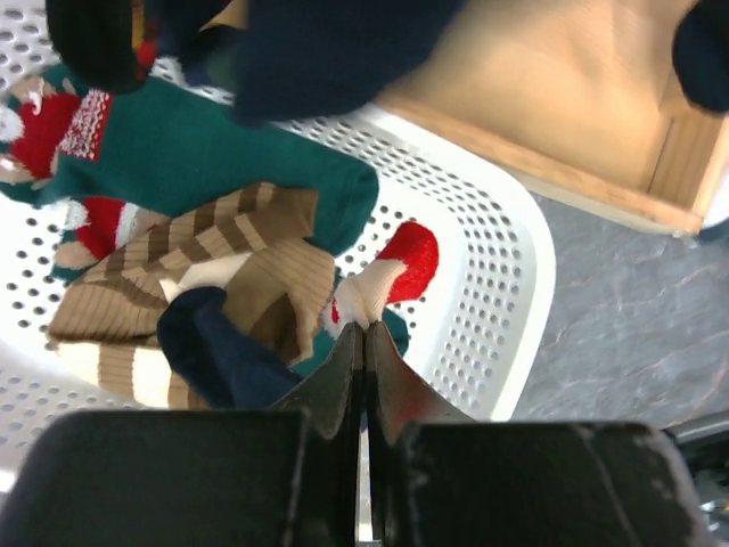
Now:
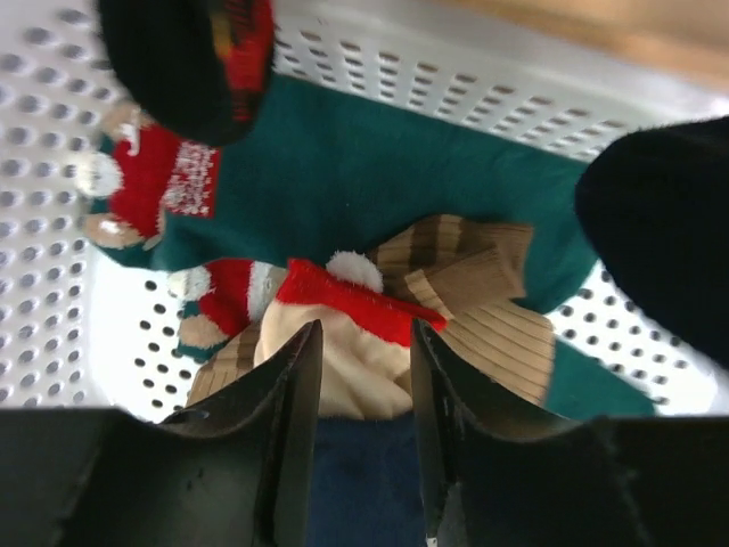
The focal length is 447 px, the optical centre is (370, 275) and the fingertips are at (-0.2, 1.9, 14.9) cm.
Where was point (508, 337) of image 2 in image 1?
[303, 263]
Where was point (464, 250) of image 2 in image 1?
[274, 203]
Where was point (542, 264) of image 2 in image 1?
[330, 223]
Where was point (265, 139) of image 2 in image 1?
[141, 115]
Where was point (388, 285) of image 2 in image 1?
[223, 222]
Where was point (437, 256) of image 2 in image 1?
[256, 206]
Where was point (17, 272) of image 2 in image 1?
out of view
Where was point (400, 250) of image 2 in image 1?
[232, 200]
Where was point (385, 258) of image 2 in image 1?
[221, 205]
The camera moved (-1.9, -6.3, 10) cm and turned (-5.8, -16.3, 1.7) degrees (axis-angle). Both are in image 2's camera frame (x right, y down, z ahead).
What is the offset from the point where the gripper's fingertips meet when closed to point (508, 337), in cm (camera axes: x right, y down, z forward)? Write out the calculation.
Match in image 1: (303, 263)
Lens distortion: small
Without the rotation = (303, 263) rotated by (5.8, 16.3, -1.7) degrees = (430, 217)
Parallax in y = 217 - 337 = -120 px
Pixels from centre = 217 - 275 = -58 px
Depth = (focal length · move down - pixels from centre · move ahead) / parallax = (447 · (-6.3) - (-58) · 10) / (-120) = (-2816.1 - (-580)) / (-120) = -2236.1 / (-120) = 18.6 cm
Right of the camera = (x - centre x) · depth / focal length = (508 - 370) · 18.6 / 447 = 5.7 cm
Down from the camera = (y - centre y) · depth / focal length = (337 - 275) · 18.6 / 447 = 2.6 cm
From the fingertips = (right, down, depth) - fingertips = (5.7, 2.6, 18.6) - (-0.2, 1.9, 14.9) = (5.9, 0.7, 3.7) cm
If I closed now, would that point be between the fingertips? no
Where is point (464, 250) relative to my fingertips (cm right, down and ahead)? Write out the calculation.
Match in image 1: (274, 203)
Lens distortion: small
Without the rotation = (274, 203) rotated by (5.8, 16.3, -1.7) degrees = (399, 158)
Parallax in y = 158 - 250 = -92 px
Pixels from centre = 158 - 275 = -117 px
Depth = (focal length · move down - pixels from centre · move ahead) / parallax = (447 · (-6.3) - (-117) · 10) / (-92) = (-2816.1 - (-1170)) / (-92) = -1646.1 / (-92) = 17.9 cm
Right of the camera = (x - centre x) · depth / focal length = (464 - 370) · 17.9 / 447 = 3.8 cm
Down from the camera = (y - centre y) · depth / focal length = (250 - 275) · 17.9 / 447 = -1.0 cm
From the fingertips = (right, down, depth) - fingertips = (3.8, -1.0, 17.9) - (-0.2, 1.9, 14.9) = (4.0, -2.9, 3.0) cm
If I closed now, would that point be between the fingertips? no
